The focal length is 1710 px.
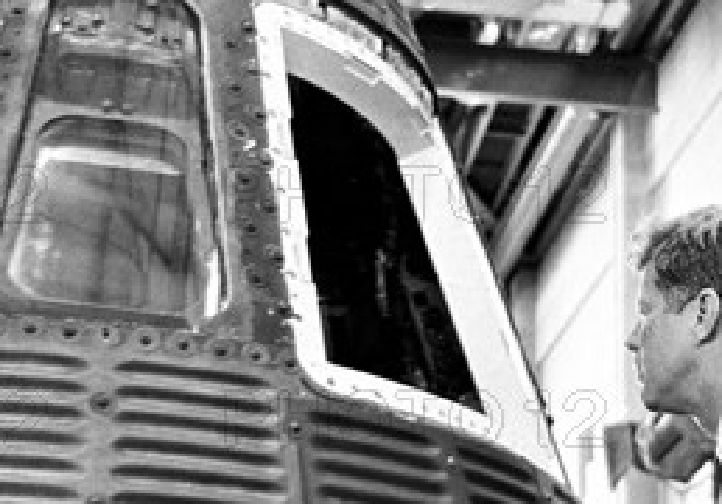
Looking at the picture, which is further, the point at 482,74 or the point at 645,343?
the point at 482,74

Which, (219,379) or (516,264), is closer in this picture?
(219,379)

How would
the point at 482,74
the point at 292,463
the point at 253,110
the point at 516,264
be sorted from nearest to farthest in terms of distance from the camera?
the point at 292,463 → the point at 253,110 → the point at 482,74 → the point at 516,264

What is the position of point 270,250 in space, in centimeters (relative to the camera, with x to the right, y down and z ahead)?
(-11, 0, 213)

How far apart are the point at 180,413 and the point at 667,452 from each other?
2.29 metres

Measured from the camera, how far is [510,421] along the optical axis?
237 centimetres

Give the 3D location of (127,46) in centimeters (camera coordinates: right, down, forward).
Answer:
(-31, -28, 235)

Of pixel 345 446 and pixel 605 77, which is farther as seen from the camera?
pixel 605 77

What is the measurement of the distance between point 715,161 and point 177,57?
7.80 metres

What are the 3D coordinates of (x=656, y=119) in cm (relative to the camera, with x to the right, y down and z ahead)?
(193, -87, 1109)

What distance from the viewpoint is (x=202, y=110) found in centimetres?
229

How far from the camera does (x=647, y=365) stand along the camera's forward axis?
76.6 inches

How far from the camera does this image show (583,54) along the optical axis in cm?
1091

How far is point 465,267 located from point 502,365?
19 centimetres

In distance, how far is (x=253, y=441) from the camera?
6.34 feet

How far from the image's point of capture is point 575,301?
42.1ft

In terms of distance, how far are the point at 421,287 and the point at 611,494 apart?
26.2 ft

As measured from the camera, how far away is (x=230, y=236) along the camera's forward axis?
2.13 m

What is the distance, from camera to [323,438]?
197 centimetres

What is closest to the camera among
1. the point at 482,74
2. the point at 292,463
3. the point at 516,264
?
the point at 292,463

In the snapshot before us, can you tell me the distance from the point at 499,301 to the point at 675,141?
8295 mm

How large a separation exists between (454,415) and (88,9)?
75 cm

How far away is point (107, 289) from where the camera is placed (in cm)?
220
